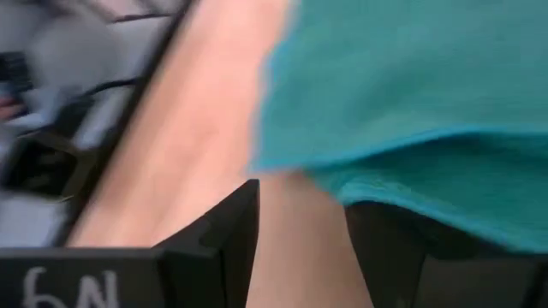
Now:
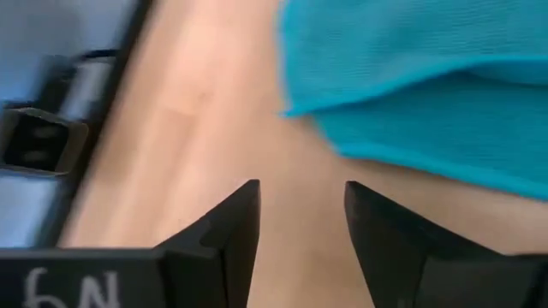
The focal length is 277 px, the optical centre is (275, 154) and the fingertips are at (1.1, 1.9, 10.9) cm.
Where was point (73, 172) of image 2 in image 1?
[77, 198]
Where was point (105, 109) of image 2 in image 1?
[116, 139]
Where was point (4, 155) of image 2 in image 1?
[9, 179]
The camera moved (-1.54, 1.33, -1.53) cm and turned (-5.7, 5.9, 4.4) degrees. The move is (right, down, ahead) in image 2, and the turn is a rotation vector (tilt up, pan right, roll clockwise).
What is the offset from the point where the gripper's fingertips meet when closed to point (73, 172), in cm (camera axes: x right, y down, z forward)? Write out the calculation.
In image 1: (77, 198)
Lens distortion: small
With the camera's turn undone = (77, 198) rotated by (5.7, -5.9, -4.4) degrees = (37, 190)
Disparity in x = 37 - 73 = -36 px
Pixels from centre = 37 - 275 = -238 px
Depth = (focal length × move right - pixels from centre × move ahead) / disparity = (277 × (-1.54) - (-238) × (-1.53)) / (-36) = (-426.58 - 364.14) / (-36) = -790.72 / (-36) = 22.0 cm
Right of the camera ≈ -16.3 cm
Down from the camera ≈ 1.4 cm
Offset = (right, down, depth) - fingertips = (-16.3, 1.4, 22.0) - (1.1, 1.9, 10.9) = (-17.4, -0.5, 11.1) cm
Would closing now pinch that exact spot? no
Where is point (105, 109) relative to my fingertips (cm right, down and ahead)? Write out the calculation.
In image 1: (116, 139)
Lens distortion: small
With the camera's turn undone = (116, 139) rotated by (5.7, -5.9, -4.4) degrees = (72, 124)
Disparity in x = 72 - 105 = -33 px
Pixels from centre = 72 - 275 = -203 px
Depth = (focal length × move right - pixels from centre × move ahead) / disparity = (277 × (-1.54) - (-203) × (-1.53)) / (-33) = (-426.58 - 310.59) / (-33) = -737.17 / (-33) = 22.3 cm
Right of the camera ≈ -13.8 cm
Down from the camera ≈ -3.7 cm
Offset = (right, down, depth) - fingertips = (-13.8, -3.7, 22.3) - (1.1, 1.9, 10.9) = (-14.9, -5.6, 11.4) cm
Would closing now pinch that exact spot? no
